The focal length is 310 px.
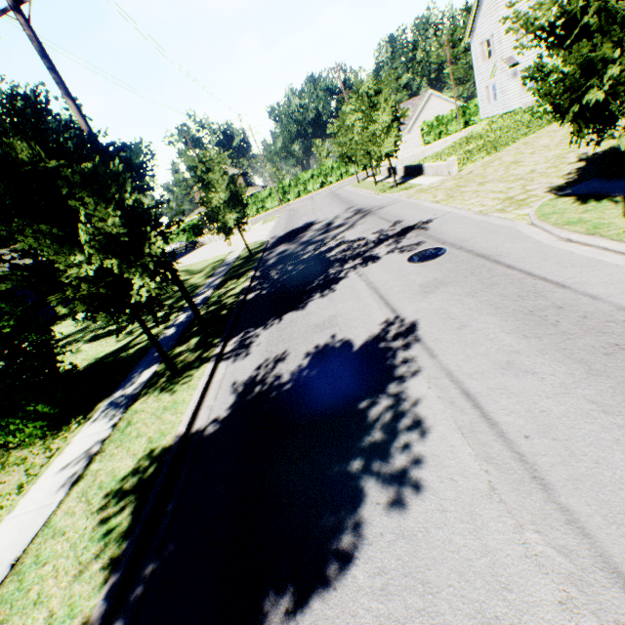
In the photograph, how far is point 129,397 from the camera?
8039mm

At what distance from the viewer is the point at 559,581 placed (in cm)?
242

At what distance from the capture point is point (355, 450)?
416 centimetres

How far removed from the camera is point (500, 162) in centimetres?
1617

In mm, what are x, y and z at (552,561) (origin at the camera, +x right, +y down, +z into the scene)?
(1942, 2013, 2531)

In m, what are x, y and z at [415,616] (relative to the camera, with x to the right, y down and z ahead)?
(0.84, 2.48, 2.54)

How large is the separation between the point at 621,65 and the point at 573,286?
3.64 meters

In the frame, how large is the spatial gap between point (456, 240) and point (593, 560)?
8320 millimetres

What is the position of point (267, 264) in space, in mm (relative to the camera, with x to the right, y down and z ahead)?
(-2409, -2564, 16578)

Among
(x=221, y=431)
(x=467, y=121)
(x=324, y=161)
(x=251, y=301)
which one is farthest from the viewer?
(x=324, y=161)

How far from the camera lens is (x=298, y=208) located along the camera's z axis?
37.5m

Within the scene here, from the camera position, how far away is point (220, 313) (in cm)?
1148

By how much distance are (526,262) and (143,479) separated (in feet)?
28.0

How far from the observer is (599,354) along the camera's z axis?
4.07 metres

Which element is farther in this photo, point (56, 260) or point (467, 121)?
point (467, 121)

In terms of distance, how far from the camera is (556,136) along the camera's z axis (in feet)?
50.8

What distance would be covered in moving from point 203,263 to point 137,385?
18.4m

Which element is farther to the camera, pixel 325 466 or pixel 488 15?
pixel 488 15

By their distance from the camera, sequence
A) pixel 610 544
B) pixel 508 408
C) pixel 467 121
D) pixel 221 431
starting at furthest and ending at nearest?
pixel 467 121 → pixel 221 431 → pixel 508 408 → pixel 610 544

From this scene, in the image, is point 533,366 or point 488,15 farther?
point 488,15

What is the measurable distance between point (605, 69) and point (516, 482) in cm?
713

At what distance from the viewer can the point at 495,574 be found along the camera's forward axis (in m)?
2.58

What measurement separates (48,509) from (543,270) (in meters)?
10.1
